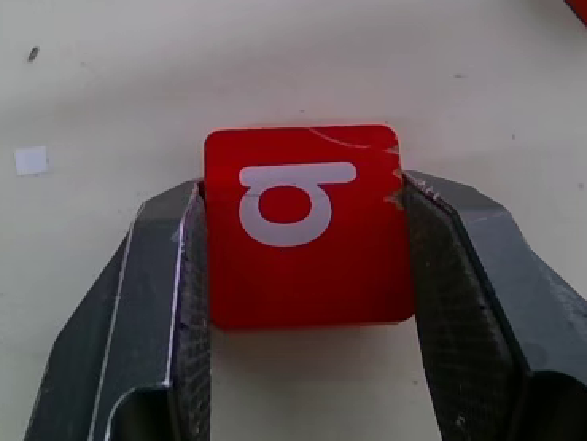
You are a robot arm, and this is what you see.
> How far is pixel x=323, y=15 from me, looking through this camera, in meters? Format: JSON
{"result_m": 0.11}
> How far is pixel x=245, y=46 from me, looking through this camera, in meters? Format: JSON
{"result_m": 0.11}
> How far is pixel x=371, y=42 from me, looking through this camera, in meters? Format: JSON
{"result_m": 0.11}
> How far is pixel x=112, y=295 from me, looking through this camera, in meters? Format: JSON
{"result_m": 0.07}
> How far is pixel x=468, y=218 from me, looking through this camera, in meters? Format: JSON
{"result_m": 0.08}
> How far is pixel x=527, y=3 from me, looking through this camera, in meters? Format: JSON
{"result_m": 0.12}
